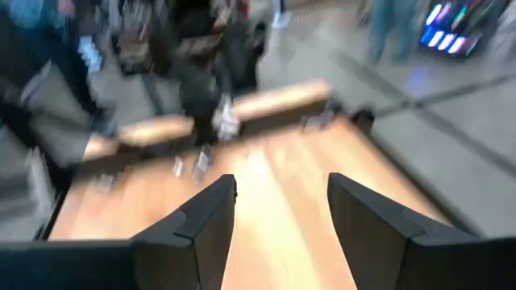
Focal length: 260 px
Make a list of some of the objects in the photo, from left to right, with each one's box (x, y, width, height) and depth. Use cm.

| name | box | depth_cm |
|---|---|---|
| black metal bar | [35, 100, 292, 140] | 66.1 |
| black chair | [169, 0, 48, 39] | 31.0 |
| white plastic object | [173, 156, 11, 21] | 63.6 |
| black metal bar | [362, 130, 123, 107] | 48.0 |
| lit display screen | [420, 2, 51, 52] | 287.0 |

